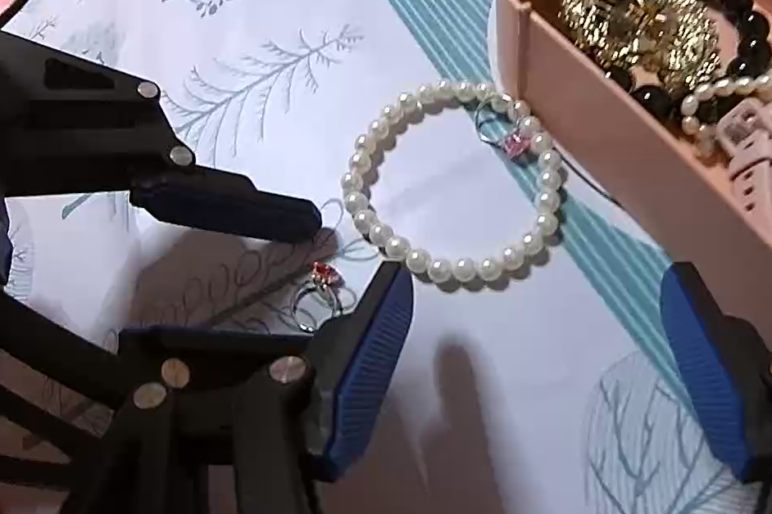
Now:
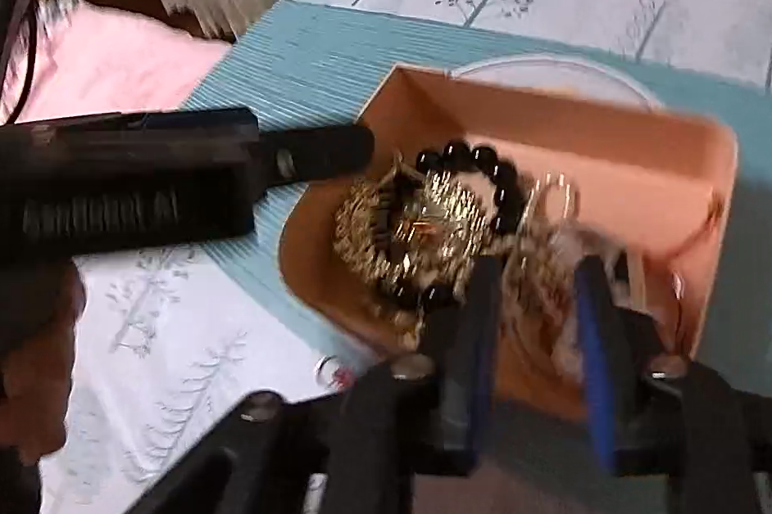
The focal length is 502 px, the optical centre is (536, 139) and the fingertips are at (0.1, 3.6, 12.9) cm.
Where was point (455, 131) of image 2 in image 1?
out of view
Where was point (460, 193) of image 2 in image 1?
[702, 18]
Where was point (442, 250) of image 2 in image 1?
[668, 57]
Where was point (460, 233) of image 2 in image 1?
[690, 55]
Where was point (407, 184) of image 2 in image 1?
out of view
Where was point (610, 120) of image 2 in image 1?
out of view
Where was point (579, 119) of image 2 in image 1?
out of view
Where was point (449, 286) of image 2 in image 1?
[672, 96]
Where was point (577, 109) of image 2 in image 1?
out of view
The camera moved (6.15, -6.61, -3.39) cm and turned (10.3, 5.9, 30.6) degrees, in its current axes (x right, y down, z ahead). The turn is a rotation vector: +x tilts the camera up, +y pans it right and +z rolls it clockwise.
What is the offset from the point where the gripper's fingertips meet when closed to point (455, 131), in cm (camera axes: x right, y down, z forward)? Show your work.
Match in image 1: out of view, so can't triangulate
Depth by eye: about 27.7 cm
Right of the camera = (x - centre x) * depth / focal length = (455 - 536) * 27.7 / 502 = -4.5 cm
Down from the camera = (y - centre y) * depth / focal length = (131 - 139) * 27.7 / 502 = -0.4 cm
Offset = (right, down, depth) - fingertips = (-4.5, -0.4, 27.7) - (0.1, 3.6, 12.9) = (-4.6, -4.0, 14.8) cm
Is that point where the fingertips would close? no
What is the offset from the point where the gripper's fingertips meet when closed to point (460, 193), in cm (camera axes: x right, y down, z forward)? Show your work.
Match in image 1: (702, 18)
Lens distortion: too large to triangulate
Depth by eye: about 24.8 cm
Right of the camera = (x - centre x) * depth / focal length = (460 - 536) * 24.8 / 502 = -3.8 cm
Down from the camera = (y - centre y) * depth / focal length = (193 - 139) * 24.8 / 502 = 2.7 cm
Offset = (right, down, depth) - fingertips = (-3.8, 2.7, 24.8) - (0.1, 3.6, 12.9) = (-3.9, -0.9, 11.9) cm
Is that point where the fingertips would close? no
